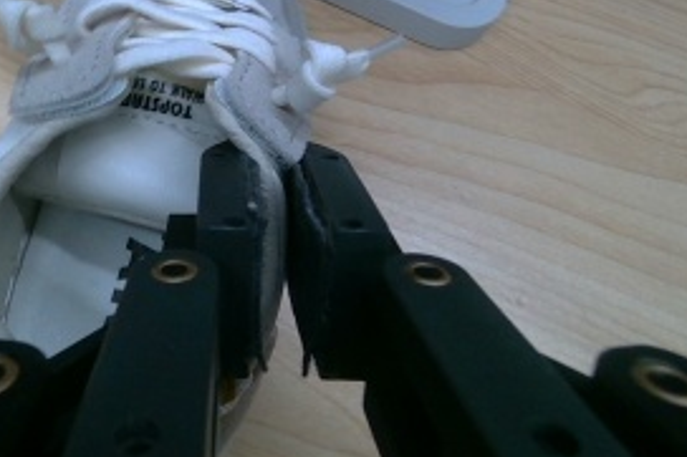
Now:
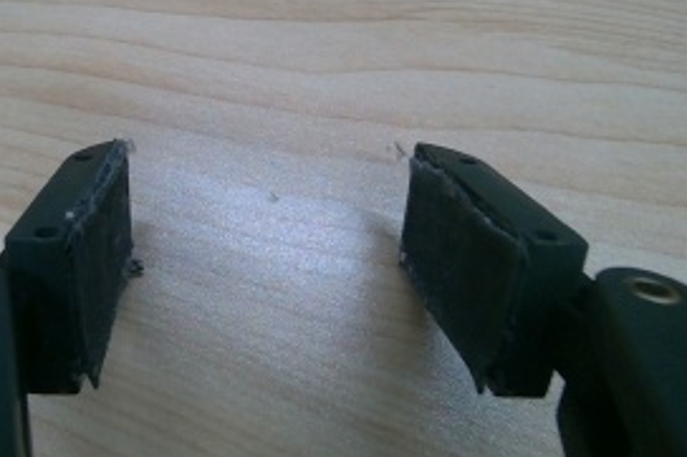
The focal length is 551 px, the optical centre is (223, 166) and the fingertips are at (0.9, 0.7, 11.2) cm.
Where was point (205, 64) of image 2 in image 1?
[619, 208]
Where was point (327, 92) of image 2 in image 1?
out of view
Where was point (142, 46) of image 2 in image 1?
[573, 185]
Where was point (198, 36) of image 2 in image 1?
[609, 183]
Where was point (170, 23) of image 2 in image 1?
[588, 169]
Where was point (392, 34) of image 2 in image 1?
out of view
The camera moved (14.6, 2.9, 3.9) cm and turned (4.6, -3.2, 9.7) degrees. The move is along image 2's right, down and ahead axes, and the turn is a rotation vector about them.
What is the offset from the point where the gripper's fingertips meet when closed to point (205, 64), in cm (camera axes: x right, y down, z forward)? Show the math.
Same point in image 1: (619, 208)
Lens distortion: small
With the camera's turn undone = (619, 208) rotated by (-4.6, 3.2, -9.7) degrees = (675, 182)
Disparity in x = 675 - 205 = 470 px
Pixels from centre = 675 - 223 = 452 px
Depth = (focal length * move right - pixels from centre * move ahead) / disparity = (551 * 14.6 - 452 * 3.9) / 470 = (8044.6 - 1762.8) / 470 = 6281.8 / 470 = 13.4 cm
Right of the camera = (x - centre x) * depth / focal length = (205 - 223) * 13.4 / 551 = -0.4 cm
Down from the camera = (y - centre y) * depth / focal length = (64 - 166) * 13.4 / 551 = -2.5 cm
From the fingertips = (right, down, depth) - fingertips = (-0.4, -2.5, 13.4) - (0.9, 0.7, 11.2) = (-1.3, -3.2, 2.2) cm
Between the fingers? no
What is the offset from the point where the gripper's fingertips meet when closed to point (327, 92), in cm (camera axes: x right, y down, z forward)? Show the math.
Same point in image 1: out of view, so can't triangulate
Estimated depth: about 12.8 cm
Right of the camera = (x - centre x) * depth / focal length = (327 - 223) * 12.8 / 551 = 2.4 cm
Down from the camera = (y - centre y) * depth / focal length = (92 - 166) * 12.8 / 551 = -1.7 cm
From the fingertips = (right, down, depth) - fingertips = (2.4, -1.7, 12.8) - (0.9, 0.7, 11.2) = (1.5, -2.4, 1.6) cm
Between the fingers? no
